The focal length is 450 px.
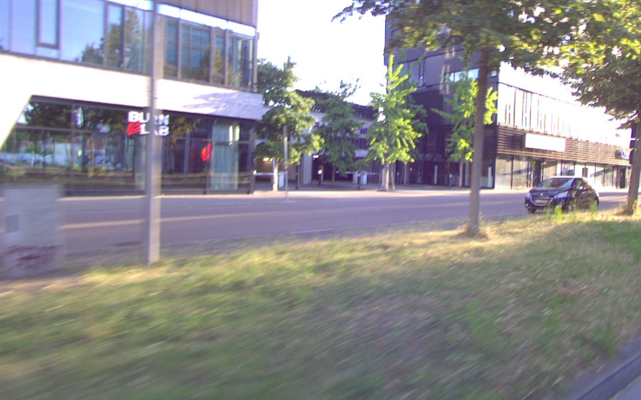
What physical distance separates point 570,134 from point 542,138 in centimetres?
630

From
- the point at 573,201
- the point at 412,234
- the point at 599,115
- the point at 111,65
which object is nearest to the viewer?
the point at 412,234

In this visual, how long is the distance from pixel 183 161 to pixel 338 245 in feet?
65.4

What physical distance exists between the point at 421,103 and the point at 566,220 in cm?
2528

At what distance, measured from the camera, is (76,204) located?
1423 centimetres

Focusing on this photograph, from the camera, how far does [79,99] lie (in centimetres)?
1664

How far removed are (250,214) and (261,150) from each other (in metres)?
8.87

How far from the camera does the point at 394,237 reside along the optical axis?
861 cm

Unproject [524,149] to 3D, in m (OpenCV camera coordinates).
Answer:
(16.31, -3.84, 34.32)

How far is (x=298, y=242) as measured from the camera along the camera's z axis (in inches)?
326

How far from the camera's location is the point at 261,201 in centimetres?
1715

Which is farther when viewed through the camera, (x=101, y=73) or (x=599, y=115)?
(x=599, y=115)

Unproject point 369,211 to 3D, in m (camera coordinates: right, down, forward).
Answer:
(1.69, 0.39, 15.26)

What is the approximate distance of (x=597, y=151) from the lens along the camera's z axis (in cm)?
4262

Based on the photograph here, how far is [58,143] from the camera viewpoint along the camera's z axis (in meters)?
16.4

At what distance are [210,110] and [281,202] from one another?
17.8 feet

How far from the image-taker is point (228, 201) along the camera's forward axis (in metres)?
16.8

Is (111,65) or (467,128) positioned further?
(467,128)

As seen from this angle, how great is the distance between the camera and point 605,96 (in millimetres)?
14846

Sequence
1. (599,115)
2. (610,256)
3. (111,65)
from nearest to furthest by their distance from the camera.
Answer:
(610,256) < (111,65) < (599,115)

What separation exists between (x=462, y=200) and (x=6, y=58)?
18.9 metres

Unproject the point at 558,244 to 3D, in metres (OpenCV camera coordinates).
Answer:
(4.24, 0.78, 7.67)

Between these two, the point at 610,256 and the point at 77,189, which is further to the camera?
the point at 77,189
